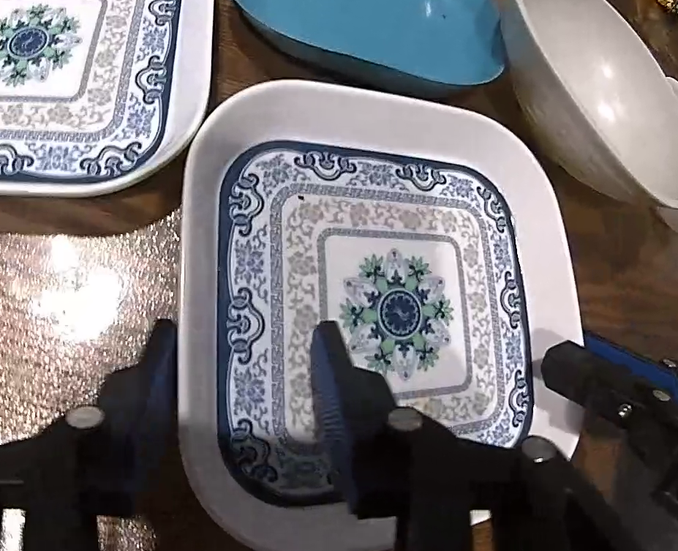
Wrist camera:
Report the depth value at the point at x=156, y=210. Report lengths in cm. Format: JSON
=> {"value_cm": 13.4}
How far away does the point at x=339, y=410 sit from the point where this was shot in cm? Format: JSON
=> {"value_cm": 9.3}
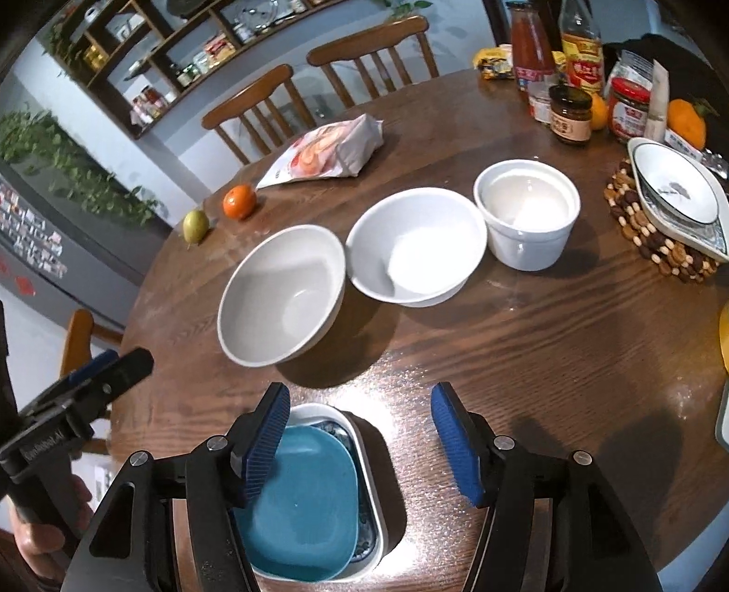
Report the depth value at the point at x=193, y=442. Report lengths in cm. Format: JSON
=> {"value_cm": 27.0}
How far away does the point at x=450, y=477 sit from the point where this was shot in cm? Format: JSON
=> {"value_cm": 16.6}
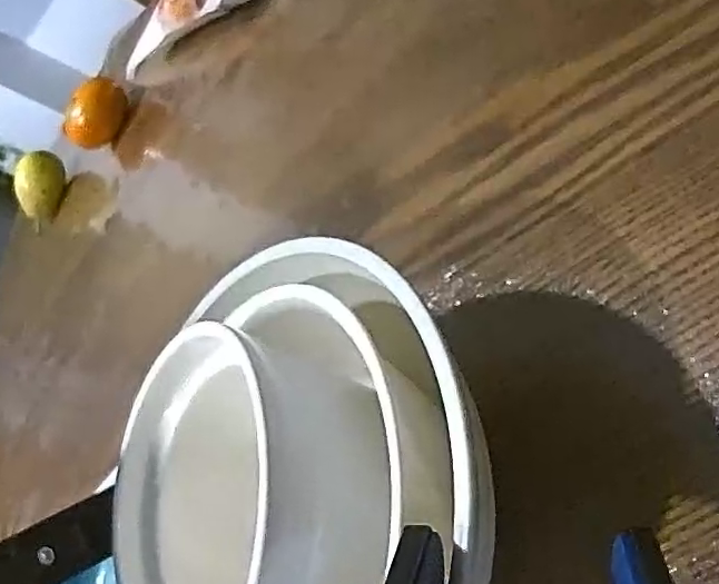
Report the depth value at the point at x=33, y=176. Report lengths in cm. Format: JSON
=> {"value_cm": 62.2}
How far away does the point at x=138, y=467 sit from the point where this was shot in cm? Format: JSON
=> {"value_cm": 17.8}
